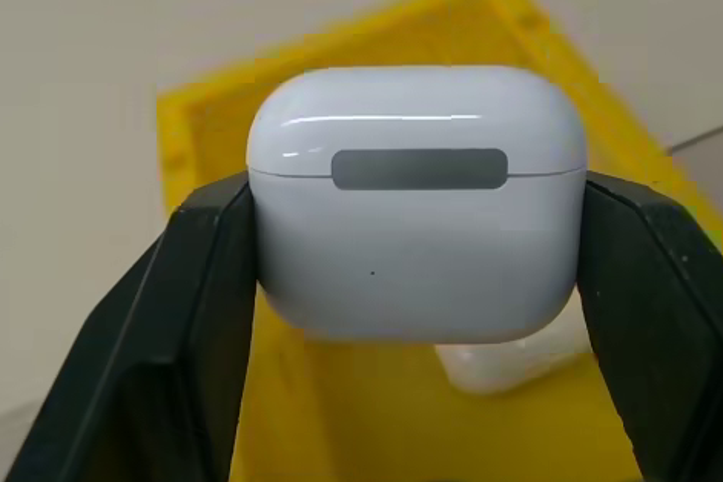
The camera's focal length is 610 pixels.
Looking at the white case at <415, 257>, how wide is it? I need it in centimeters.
Approx. 4.6 centimeters

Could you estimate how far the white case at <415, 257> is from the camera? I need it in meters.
Approx. 0.085 meters

